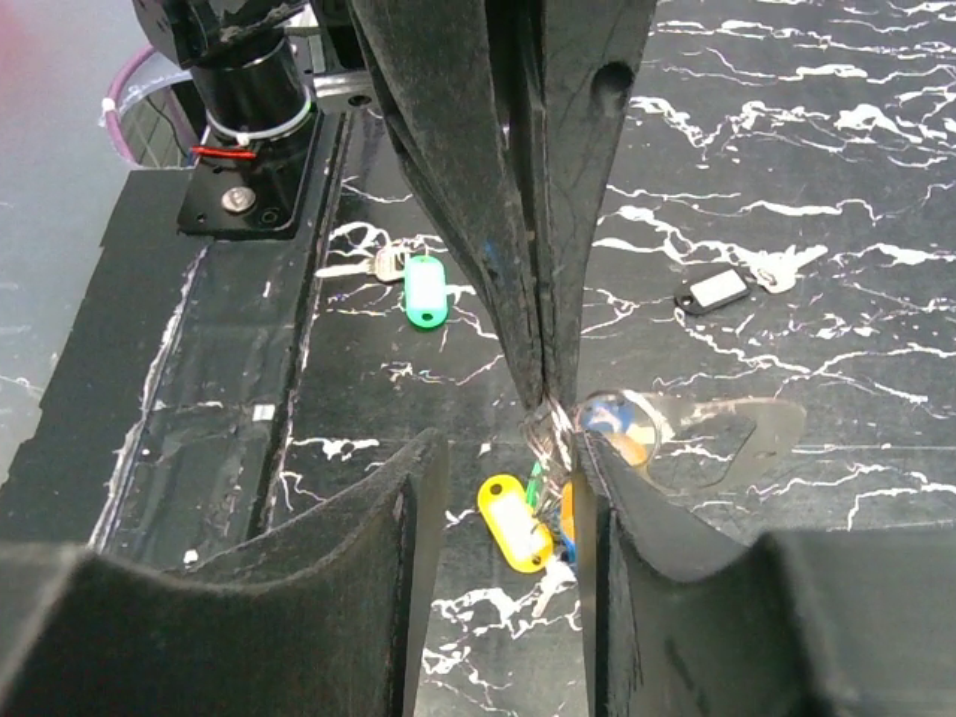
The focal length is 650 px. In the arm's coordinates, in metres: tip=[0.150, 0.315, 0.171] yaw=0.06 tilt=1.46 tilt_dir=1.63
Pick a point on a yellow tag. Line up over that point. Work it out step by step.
Yellow tag: at (523, 538)
Going straight down, the gripper lands at: (510, 605)
Gap right in the image ~ 0.006 m
Gap up in the image ~ 0.028 m
Image right, in the arm's axes = (cos(yaw), sin(yaw)) = (cos(0.06), sin(0.06)) = (0.998, 0.060)
Image up, in the arm's axes = (-sin(yaw), cos(yaw)) = (-0.060, 0.998)
Move = gap right * image right + gap up * image up = 0.006 * (0.998, 0.060) + 0.028 * (-0.060, 0.998) = (0.004, 0.028) m
Target = tip + move = (0.150, 0.315) + (0.004, 0.028) = (0.154, 0.343) m
Length of the move = sqrt(0.004**2 + 0.028**2) = 0.028 m
Already lined up (within 0.02 m)? 0.028 >= 0.02, so no
